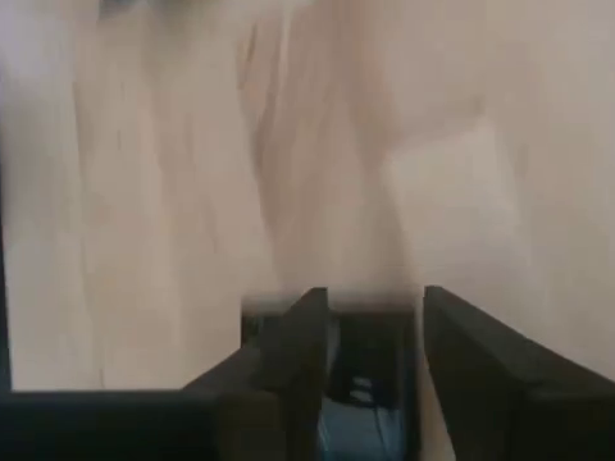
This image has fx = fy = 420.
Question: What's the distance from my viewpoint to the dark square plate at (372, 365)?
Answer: 6 inches

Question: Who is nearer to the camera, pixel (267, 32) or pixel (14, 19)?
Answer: pixel (267, 32)

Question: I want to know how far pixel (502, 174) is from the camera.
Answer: 5 inches

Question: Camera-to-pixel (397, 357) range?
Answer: 5 inches

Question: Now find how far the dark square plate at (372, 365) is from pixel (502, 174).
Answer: 3 inches

